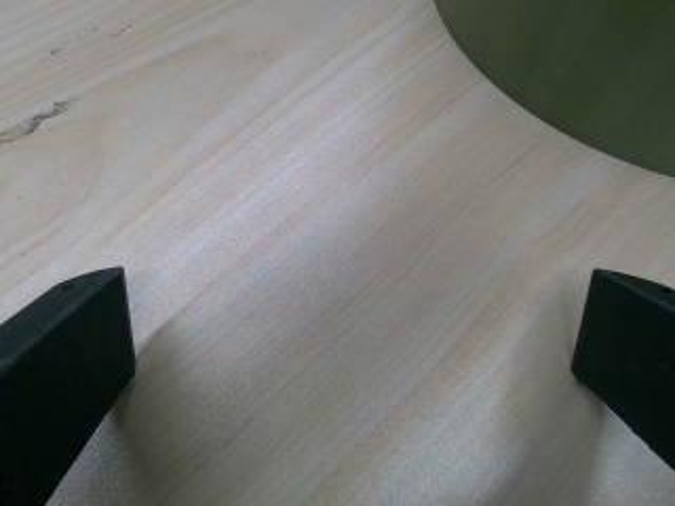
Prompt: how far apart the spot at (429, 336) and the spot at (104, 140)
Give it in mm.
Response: 99 mm

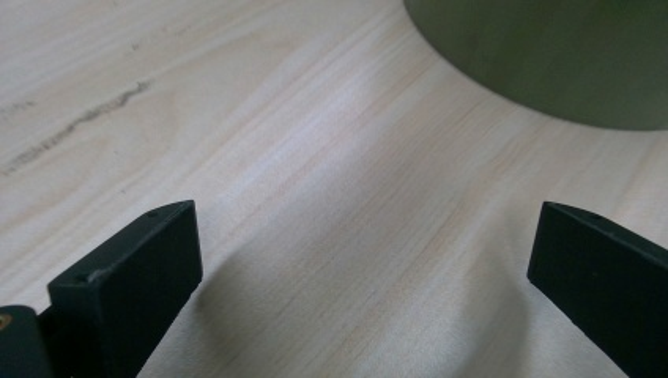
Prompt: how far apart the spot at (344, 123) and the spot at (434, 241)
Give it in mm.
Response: 54 mm

